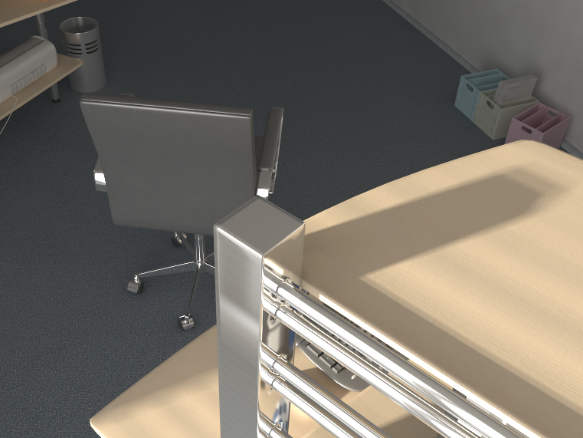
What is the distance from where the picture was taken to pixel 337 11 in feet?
15.8

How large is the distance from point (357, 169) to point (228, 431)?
253cm

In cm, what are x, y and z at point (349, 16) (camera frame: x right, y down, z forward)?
(41, -142, 475)

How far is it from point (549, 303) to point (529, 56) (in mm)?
3279

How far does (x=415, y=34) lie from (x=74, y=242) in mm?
2785

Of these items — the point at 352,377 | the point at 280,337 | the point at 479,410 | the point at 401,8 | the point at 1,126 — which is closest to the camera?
the point at 479,410

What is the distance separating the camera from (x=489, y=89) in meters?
3.70

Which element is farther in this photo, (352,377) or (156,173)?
(156,173)

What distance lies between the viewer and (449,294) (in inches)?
31.6

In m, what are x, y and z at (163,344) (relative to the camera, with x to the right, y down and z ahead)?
(-0.48, 0.47, 2.55)

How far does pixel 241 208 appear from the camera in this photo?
2.50 ft

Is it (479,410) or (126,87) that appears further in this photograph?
(126,87)

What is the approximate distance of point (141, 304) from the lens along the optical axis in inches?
106

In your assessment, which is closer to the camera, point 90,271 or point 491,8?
point 90,271

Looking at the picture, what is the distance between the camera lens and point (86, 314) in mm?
2634

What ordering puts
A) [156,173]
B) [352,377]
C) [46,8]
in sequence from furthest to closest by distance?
[46,8]
[156,173]
[352,377]

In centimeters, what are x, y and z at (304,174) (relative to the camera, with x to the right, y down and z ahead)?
(6, -22, 337)

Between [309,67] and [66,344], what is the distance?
2.36m

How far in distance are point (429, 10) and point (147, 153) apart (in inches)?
121

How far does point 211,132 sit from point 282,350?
115 centimetres

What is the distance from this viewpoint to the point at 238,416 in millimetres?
940

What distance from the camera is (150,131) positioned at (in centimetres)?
194

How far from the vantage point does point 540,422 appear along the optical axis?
2.24 ft
